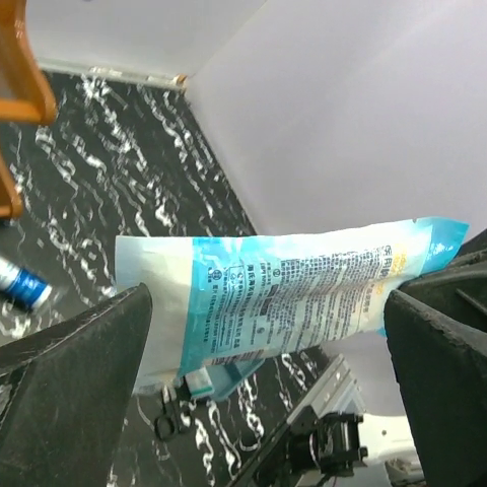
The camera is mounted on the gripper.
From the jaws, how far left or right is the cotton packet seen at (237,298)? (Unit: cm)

Left 1.1 centimetres

